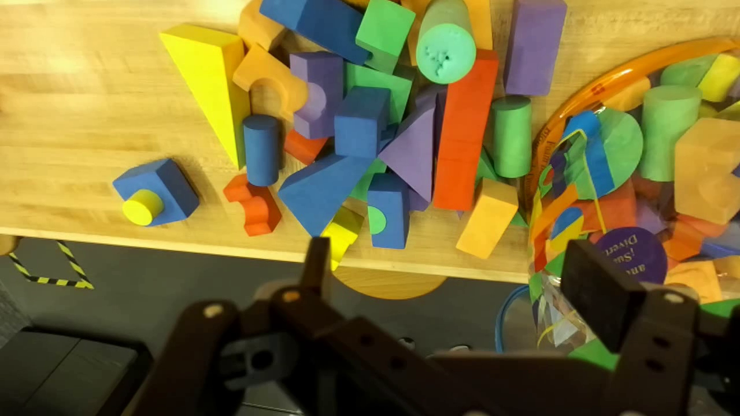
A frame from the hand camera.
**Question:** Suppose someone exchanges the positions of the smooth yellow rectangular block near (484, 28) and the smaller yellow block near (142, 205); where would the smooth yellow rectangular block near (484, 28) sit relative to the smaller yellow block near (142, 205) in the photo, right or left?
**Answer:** Left

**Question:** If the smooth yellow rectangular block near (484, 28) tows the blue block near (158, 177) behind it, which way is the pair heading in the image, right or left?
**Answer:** Right

